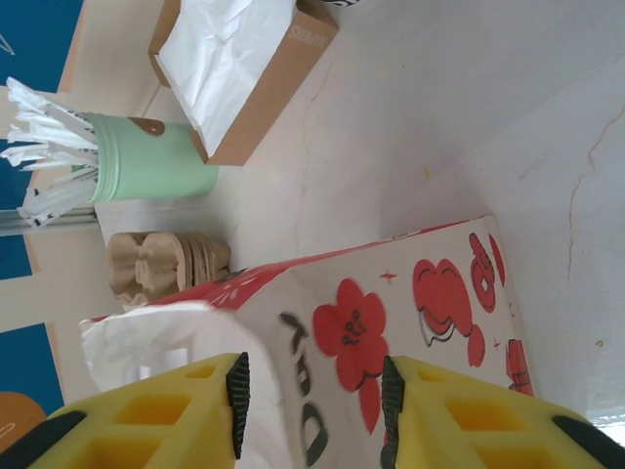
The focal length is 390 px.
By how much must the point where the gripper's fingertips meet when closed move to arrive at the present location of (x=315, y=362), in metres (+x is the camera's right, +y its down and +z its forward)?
(0.000, 0.008, 0.030)

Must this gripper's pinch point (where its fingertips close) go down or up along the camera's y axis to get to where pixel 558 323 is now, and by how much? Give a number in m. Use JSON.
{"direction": "down", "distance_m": 0.031}

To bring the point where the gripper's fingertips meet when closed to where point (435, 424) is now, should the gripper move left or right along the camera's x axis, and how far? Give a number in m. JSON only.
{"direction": "right", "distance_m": 0.019}

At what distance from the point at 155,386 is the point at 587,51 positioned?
1.021ft

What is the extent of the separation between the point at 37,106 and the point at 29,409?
60.1 centimetres

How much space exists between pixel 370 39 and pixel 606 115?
0.202 metres

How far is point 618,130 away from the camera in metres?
0.242

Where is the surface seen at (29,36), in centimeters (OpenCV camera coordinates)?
(-36.3, -25.6, 49.2)

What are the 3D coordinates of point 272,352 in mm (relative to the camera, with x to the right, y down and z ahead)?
(-11, 35, 113)

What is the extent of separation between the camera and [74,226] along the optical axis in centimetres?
91.7

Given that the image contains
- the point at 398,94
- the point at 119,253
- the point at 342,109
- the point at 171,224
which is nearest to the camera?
the point at 398,94

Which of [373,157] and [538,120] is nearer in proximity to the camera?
[538,120]

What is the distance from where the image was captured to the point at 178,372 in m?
0.078

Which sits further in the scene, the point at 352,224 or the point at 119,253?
the point at 119,253

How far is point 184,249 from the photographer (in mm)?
461

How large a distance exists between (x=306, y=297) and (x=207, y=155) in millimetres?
375

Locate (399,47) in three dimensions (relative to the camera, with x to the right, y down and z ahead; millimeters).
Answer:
(78, -164, 335)

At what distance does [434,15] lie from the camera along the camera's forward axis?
0.311 metres

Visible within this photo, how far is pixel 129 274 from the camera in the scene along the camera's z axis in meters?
0.596

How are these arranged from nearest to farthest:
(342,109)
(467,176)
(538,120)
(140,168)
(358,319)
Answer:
(358,319)
(538,120)
(467,176)
(342,109)
(140,168)

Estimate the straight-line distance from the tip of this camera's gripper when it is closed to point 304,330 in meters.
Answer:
0.031

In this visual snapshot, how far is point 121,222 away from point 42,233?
0.239 meters

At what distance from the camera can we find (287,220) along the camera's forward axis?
453 mm

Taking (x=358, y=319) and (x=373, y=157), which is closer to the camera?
(x=358, y=319)

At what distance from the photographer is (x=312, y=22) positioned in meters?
0.354

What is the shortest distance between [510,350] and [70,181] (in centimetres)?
50.7

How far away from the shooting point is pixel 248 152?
47.7cm
